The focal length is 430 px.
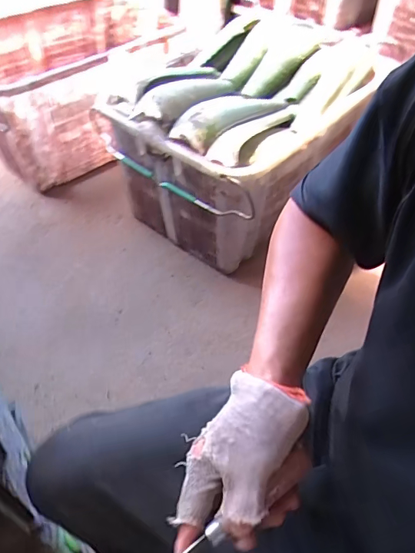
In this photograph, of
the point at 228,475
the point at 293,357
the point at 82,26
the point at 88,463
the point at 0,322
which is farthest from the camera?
the point at 82,26

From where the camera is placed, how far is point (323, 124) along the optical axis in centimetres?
109.6

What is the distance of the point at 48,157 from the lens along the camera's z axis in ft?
4.580

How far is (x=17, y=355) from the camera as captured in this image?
3.284ft

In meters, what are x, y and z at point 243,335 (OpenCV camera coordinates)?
(0.087, 0.144, 1.060)

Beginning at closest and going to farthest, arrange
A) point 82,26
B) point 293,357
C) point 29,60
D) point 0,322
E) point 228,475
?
1. point 228,475
2. point 293,357
3. point 0,322
4. point 29,60
5. point 82,26

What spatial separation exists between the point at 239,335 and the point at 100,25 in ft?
5.902

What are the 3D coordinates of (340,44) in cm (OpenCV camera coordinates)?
(41.2, -71.7, 134.0)

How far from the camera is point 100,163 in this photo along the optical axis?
1.616 m

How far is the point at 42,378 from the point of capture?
0.962 metres

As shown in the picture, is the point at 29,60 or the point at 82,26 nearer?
the point at 29,60

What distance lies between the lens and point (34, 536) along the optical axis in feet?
1.672

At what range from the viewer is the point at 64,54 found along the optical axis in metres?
2.024

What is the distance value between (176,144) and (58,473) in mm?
720

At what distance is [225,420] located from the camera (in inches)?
12.35

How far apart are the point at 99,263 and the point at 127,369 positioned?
0.349 meters

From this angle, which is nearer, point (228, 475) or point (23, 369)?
point (228, 475)

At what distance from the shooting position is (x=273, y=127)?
1.035m

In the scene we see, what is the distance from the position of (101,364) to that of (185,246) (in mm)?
415

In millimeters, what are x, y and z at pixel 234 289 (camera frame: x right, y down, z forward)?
(72, 37, 1179)

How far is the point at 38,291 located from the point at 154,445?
31.42 inches

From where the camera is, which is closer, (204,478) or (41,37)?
(204,478)

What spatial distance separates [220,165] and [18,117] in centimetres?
64.7
